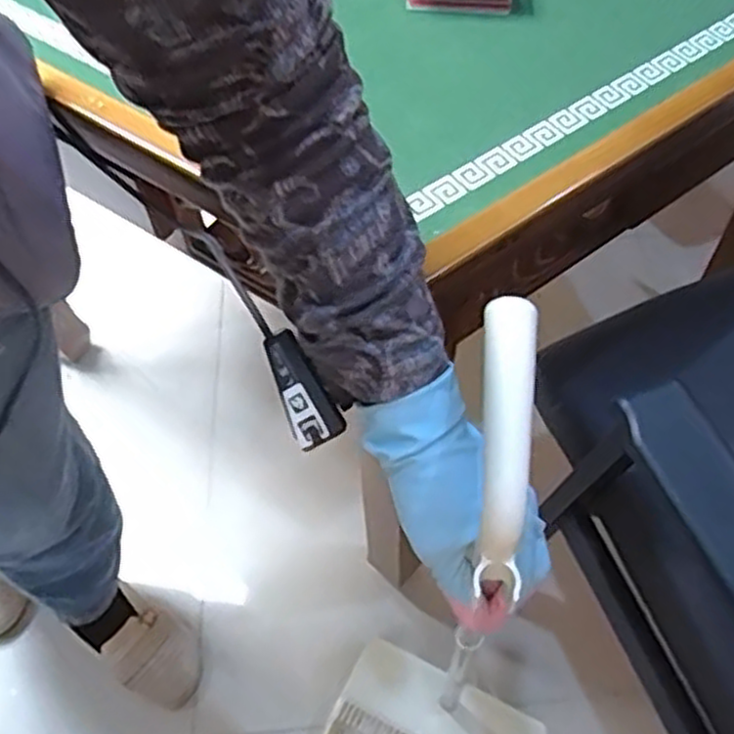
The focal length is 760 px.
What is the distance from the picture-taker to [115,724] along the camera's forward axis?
42.64 inches

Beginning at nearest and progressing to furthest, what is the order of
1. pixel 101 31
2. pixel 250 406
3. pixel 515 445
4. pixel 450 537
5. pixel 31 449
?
pixel 101 31 < pixel 515 445 < pixel 450 537 < pixel 31 449 < pixel 250 406

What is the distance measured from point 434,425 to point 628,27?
1.371ft

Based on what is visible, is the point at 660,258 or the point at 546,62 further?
the point at 660,258

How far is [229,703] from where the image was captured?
3.563 ft

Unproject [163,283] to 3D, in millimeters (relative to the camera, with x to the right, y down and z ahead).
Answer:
(-372, -155, 1431)

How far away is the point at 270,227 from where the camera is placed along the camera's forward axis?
0.39 metres

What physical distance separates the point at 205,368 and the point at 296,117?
105.3 cm

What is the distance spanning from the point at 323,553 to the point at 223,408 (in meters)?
0.32

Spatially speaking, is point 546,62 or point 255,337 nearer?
point 546,62

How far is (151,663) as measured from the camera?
41.86 inches

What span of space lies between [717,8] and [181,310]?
1.04 metres

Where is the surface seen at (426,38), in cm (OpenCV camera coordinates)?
(4.9, -27.3, 61.6)

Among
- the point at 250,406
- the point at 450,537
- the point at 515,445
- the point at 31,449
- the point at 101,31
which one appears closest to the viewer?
the point at 101,31

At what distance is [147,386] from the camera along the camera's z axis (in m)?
1.37

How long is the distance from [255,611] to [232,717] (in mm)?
145

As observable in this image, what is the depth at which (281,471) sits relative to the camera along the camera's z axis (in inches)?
50.59

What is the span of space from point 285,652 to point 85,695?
273 millimetres

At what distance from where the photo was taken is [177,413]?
53.10 inches

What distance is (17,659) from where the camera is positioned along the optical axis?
1.13m

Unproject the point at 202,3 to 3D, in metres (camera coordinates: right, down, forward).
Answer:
(-0.064, -0.143, 0.299)

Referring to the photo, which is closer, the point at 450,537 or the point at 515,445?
the point at 515,445

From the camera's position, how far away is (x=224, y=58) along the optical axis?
32.6cm
